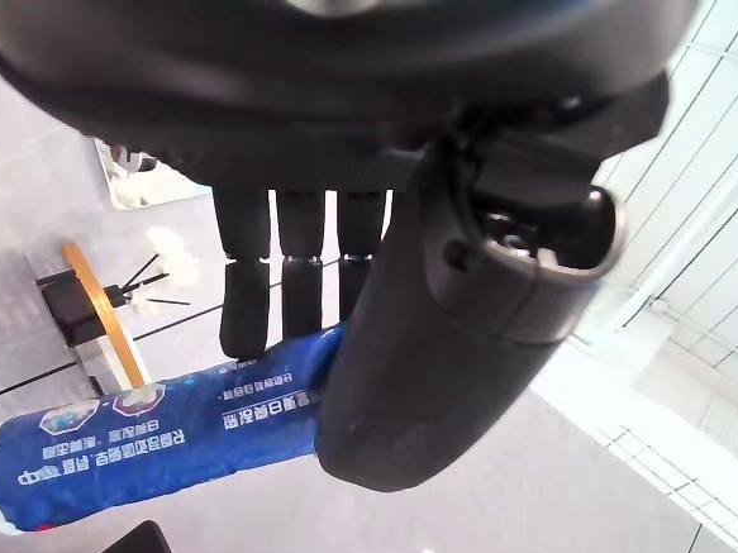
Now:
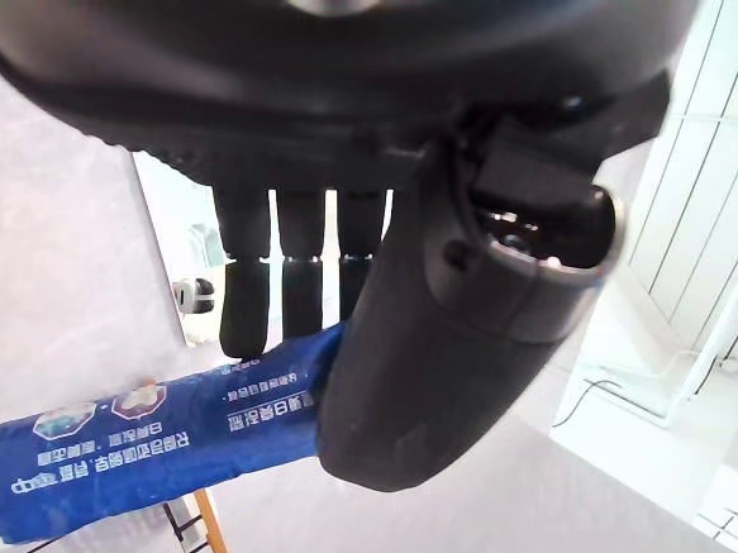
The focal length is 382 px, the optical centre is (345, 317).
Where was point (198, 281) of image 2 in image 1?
moved
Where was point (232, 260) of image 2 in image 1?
on the gripper
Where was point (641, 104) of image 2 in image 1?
on the gripper
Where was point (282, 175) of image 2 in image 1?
on the gripper
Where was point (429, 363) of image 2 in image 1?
on the gripper
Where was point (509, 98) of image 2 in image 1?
on the gripper
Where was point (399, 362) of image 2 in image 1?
on the gripper
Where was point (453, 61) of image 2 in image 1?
on the gripper
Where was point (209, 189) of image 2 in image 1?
on the gripper
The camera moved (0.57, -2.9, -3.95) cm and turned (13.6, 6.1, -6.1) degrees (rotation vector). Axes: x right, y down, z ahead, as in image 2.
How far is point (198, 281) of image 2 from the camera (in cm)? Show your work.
Same point in image 1: it moved, so can't triangulate
Depth by eye ≈ 4.7 cm
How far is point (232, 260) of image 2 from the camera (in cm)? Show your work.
Same point in image 1: it moves with the camera, so can't triangulate
Depth by eye ≈ 4.8 cm
